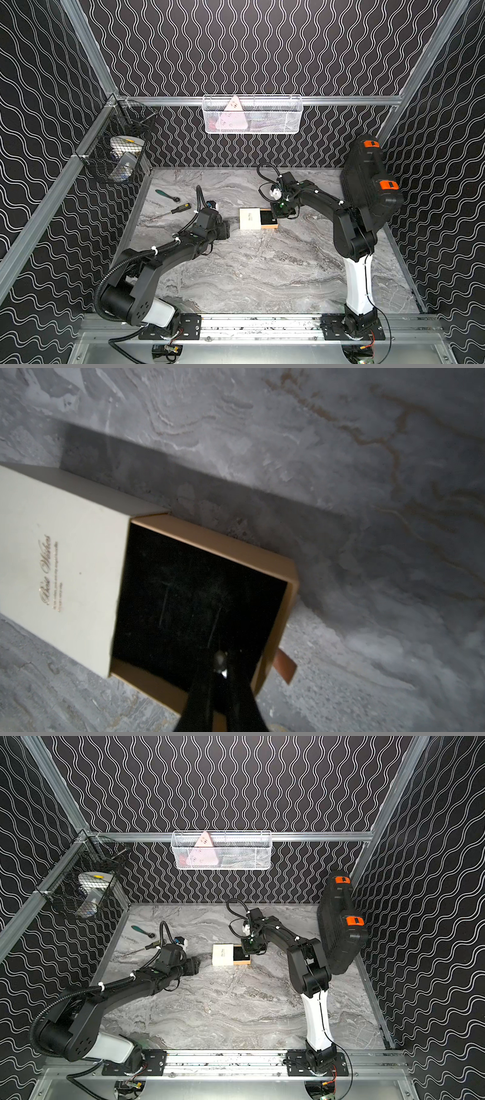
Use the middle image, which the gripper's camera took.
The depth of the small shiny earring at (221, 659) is 0.085 m.
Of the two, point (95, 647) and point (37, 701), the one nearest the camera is point (95, 647).
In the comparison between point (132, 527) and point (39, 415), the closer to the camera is point (132, 527).
